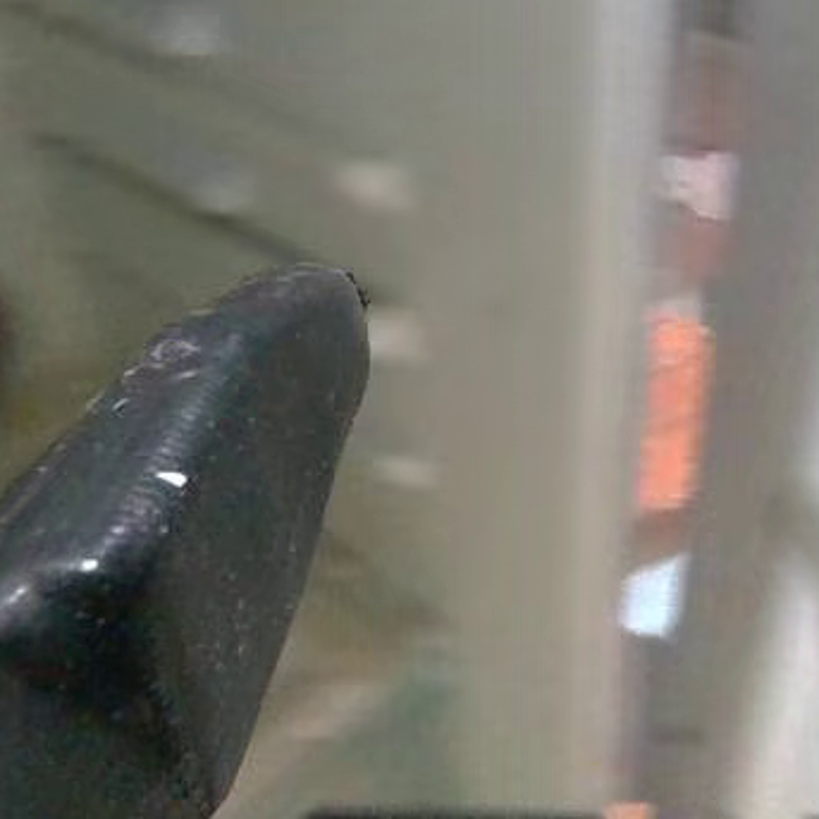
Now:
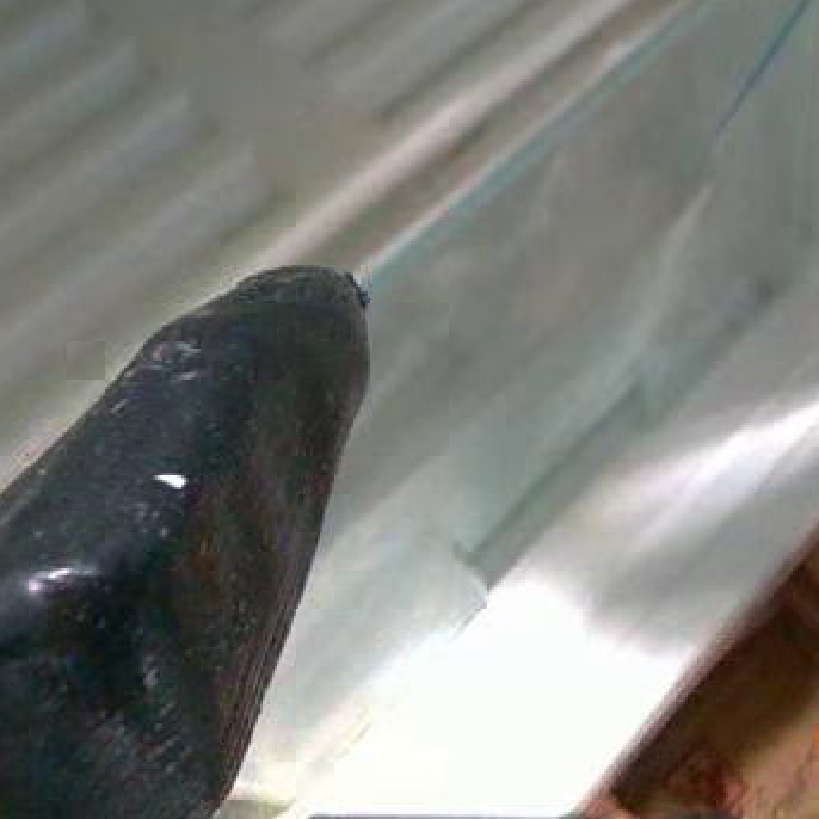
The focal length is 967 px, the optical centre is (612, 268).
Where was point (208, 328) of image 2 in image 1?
on the gripper
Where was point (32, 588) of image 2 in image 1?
on the gripper
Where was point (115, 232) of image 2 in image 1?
out of view
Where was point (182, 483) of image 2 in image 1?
on the gripper
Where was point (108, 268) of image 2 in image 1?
out of view
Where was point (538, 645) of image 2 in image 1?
out of view
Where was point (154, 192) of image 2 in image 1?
out of view
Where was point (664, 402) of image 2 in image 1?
out of view
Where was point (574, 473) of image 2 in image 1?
out of view
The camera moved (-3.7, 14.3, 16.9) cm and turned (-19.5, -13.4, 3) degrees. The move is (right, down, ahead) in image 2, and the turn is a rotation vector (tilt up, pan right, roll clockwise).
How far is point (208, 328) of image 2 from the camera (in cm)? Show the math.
Same point in image 1: it moves with the camera, so can't triangulate
Depth: about 7.7 cm
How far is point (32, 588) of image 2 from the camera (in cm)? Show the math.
Same point in image 1: it moves with the camera, so can't triangulate
Depth: about 5.6 cm
